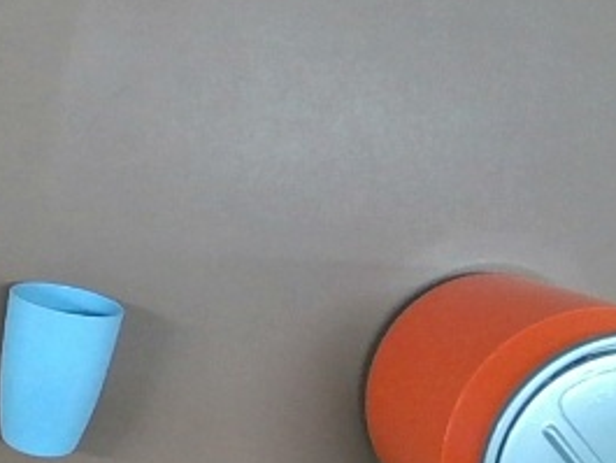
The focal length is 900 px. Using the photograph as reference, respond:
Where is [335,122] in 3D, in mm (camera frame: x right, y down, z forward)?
(18, -77, 651)

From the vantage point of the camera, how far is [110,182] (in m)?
0.624

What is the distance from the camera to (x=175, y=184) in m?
0.633

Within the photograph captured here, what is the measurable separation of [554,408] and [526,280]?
0.158 m

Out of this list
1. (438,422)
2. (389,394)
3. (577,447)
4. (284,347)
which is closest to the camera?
(577,447)

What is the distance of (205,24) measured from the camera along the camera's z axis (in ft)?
2.063

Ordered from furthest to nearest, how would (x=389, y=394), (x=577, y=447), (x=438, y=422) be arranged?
(x=389, y=394), (x=438, y=422), (x=577, y=447)

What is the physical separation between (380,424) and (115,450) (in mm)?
189

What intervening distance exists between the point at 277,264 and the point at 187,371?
101mm

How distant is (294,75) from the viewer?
64.3cm

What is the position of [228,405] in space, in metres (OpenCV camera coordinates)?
(-0.058, 0.127, 0.650)

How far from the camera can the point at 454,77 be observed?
66.4 cm

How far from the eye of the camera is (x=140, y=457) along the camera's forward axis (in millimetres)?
641

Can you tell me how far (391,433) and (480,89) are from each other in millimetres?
251

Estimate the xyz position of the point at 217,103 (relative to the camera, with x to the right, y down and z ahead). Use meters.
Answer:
(-0.065, -0.090, 0.634)

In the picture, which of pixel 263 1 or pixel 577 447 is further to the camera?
pixel 263 1

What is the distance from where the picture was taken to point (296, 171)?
0.648 meters

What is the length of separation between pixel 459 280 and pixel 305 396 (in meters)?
0.136

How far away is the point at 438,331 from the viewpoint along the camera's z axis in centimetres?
59.0

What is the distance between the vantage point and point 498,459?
0.484 metres

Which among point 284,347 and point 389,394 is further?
point 284,347

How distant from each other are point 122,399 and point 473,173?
299mm

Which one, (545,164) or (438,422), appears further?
(545,164)
